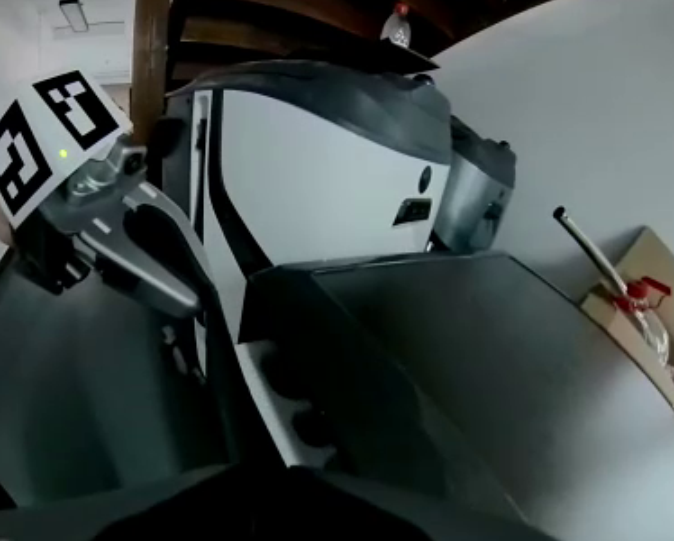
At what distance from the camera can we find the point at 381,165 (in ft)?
1.435

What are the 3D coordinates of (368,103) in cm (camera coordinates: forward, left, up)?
(39.2, -5.4, 24.3)

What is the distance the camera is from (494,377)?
19.6cm

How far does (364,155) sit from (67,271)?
1.305ft

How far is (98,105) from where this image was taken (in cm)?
13.1

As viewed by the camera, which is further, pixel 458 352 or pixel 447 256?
pixel 447 256

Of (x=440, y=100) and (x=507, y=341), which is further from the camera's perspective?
(x=440, y=100)

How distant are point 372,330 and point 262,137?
36.4 cm

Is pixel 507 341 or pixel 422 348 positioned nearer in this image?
pixel 422 348

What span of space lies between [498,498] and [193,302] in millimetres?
232

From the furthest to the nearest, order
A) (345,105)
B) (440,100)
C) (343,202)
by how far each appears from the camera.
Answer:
(440,100) > (343,202) > (345,105)

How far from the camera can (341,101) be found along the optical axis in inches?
14.96

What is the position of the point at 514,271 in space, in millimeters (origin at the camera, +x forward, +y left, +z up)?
(459, -307, 9)

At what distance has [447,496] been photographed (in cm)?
11.6

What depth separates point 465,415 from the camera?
15.4 centimetres

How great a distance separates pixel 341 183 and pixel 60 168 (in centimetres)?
36.4

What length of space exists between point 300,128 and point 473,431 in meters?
0.408

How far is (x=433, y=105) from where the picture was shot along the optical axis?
0.484 meters

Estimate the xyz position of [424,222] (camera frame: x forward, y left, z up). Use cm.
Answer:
(64.0, -19.8, 11.0)

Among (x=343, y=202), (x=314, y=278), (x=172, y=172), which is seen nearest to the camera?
(x=314, y=278)

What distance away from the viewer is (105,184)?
0.466 feet

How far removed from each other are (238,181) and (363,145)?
0.220 metres

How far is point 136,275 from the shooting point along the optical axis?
0.497 feet
